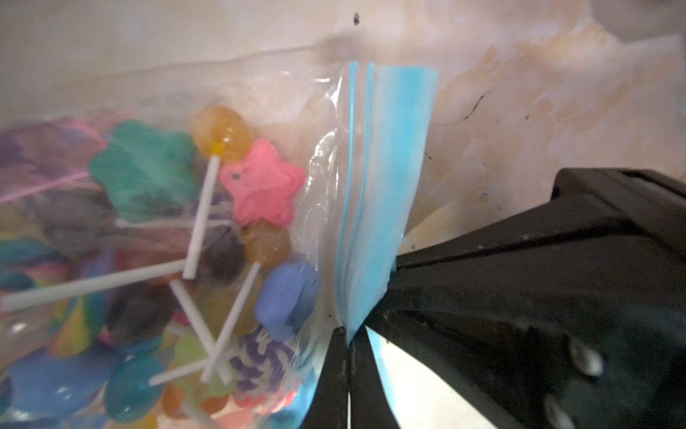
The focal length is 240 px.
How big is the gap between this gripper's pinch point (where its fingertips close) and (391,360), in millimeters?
31

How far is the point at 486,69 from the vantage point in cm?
9.4

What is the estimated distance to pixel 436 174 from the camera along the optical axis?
97mm

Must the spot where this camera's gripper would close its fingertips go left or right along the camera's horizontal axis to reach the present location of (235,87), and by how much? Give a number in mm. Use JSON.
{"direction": "left", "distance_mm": 32}

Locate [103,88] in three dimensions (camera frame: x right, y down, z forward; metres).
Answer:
(-0.063, -0.029, 0.063)

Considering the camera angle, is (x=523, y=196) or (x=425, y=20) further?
(x=523, y=196)

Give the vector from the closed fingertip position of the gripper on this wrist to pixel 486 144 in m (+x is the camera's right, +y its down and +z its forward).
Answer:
(0.060, -0.075, 0.006)

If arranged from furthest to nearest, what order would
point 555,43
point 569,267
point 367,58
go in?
point 555,43, point 367,58, point 569,267

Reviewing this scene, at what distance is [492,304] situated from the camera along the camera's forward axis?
63mm

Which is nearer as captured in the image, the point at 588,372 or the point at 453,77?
the point at 588,372

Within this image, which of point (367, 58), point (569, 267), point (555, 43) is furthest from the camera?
point (555, 43)

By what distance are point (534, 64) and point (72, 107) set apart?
0.158m

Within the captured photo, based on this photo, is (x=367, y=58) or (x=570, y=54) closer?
(x=367, y=58)

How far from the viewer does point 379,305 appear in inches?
3.37

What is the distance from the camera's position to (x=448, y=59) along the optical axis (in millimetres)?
88

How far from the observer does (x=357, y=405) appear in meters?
0.060

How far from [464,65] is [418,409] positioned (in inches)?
5.99

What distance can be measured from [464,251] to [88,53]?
116 mm

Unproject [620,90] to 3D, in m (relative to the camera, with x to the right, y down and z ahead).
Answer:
(0.136, -0.054, 0.118)

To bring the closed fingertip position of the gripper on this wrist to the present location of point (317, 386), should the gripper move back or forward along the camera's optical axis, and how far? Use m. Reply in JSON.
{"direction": "back", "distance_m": 0.029}

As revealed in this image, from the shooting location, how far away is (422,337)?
0.084 m

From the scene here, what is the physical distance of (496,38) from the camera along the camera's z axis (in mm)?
92

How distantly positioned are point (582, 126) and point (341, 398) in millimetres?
152

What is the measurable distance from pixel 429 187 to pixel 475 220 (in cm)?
3.0

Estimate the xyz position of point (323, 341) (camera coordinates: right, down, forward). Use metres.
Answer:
(-0.008, 0.046, 0.089)

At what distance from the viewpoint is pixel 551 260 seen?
62mm

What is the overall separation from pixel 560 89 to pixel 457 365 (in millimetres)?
117
